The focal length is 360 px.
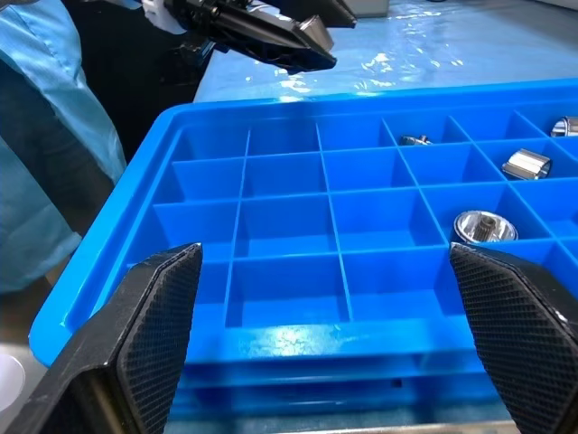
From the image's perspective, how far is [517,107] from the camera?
281 millimetres

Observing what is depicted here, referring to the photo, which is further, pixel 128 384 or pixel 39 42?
pixel 39 42

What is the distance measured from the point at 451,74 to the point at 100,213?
18.77 inches

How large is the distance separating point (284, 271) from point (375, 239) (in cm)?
7.2

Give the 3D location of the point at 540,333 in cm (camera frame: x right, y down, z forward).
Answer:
(4.9, 2.1, 6.6)

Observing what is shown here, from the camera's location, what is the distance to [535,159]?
0.768 ft

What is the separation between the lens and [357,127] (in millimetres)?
292

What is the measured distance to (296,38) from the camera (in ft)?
0.633

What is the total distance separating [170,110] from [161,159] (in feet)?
0.196

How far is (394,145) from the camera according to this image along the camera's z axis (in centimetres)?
26.1

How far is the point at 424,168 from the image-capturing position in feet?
0.832

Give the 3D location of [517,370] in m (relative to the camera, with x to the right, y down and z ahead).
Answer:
(0.049, 0.031, 0.073)

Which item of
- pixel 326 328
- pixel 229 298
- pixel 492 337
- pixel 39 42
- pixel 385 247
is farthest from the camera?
pixel 39 42

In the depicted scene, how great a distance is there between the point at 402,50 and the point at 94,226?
22.00 inches

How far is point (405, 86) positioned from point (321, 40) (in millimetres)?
300

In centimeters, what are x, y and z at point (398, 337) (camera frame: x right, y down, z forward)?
(4.0, 4.1, 12.2)

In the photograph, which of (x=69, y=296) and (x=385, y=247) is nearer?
(x=69, y=296)

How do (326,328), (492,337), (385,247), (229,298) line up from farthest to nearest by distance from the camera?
(385,247)
(229,298)
(326,328)
(492,337)

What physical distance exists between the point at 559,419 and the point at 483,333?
2.5 centimetres

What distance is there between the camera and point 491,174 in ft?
0.756

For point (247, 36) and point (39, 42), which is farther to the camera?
point (39, 42)

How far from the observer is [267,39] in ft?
0.631

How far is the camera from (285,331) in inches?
4.98
